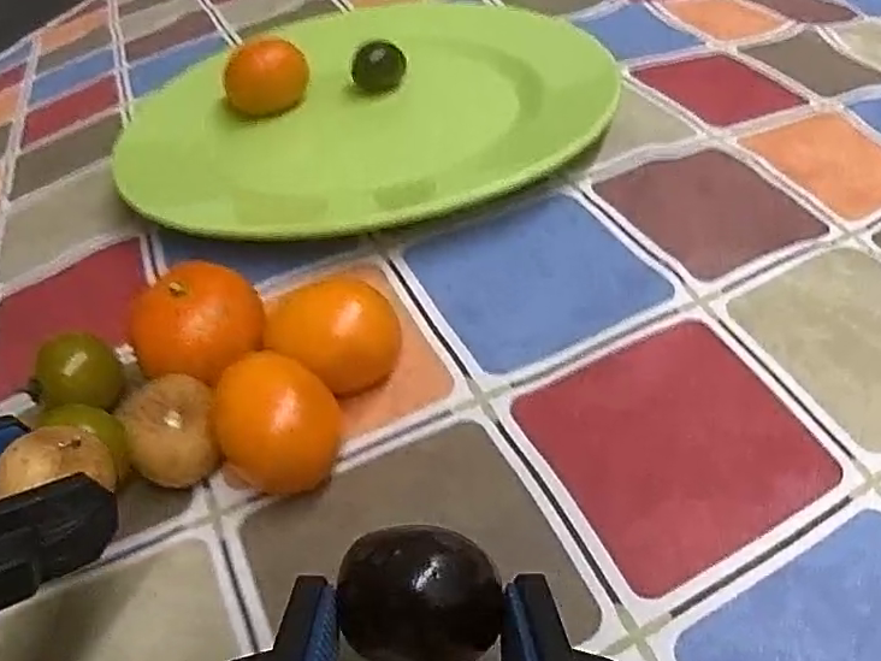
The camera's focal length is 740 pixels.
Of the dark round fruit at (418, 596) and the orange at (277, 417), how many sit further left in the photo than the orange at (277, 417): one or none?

None

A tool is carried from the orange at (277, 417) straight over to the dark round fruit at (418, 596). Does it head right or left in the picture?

Right

